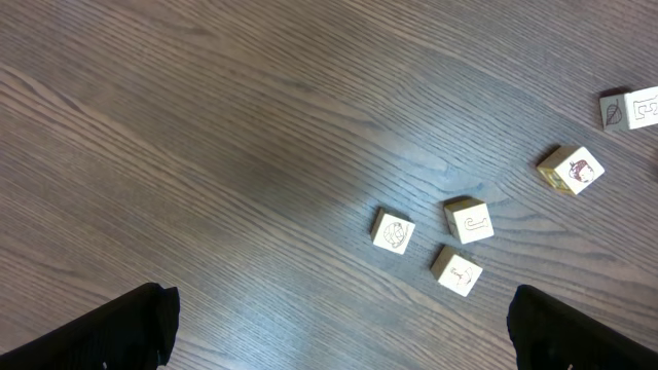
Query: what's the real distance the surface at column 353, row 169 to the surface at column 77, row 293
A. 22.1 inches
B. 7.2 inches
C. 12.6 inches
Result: C
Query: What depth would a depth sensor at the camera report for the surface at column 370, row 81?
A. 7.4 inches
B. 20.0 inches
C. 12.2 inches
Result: C
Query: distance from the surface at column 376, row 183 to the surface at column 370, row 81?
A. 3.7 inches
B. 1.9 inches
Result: A
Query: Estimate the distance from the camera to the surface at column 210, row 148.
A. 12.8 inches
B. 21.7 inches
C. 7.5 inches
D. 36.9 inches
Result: A
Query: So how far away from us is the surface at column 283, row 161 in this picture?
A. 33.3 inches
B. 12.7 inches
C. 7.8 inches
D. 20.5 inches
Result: B
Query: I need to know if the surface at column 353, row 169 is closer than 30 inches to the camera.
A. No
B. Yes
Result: B
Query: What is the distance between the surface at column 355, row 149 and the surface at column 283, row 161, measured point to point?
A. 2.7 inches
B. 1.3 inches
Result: A
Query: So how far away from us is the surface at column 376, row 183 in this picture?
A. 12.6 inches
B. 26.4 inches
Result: A
